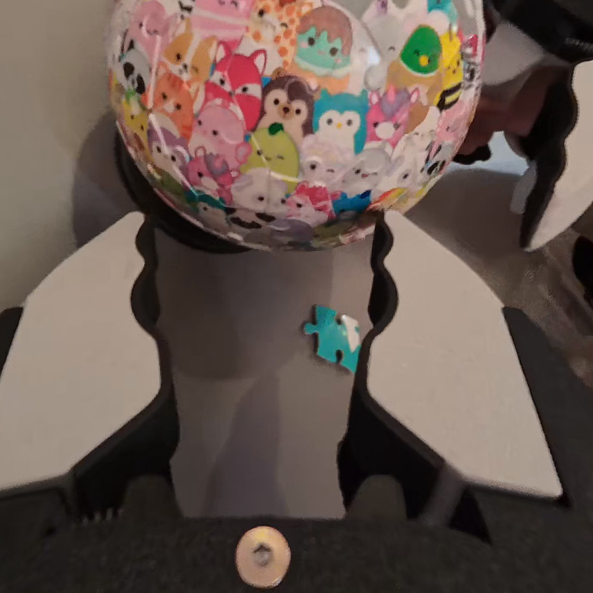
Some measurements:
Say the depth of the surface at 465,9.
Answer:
11.6 cm.
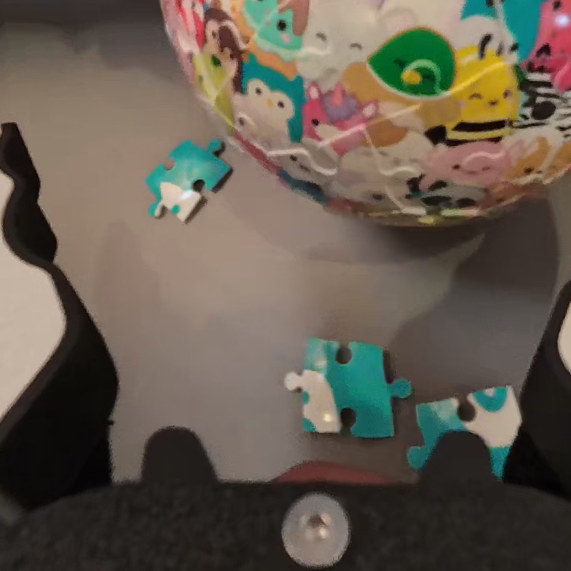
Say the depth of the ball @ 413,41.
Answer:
7.8 cm.
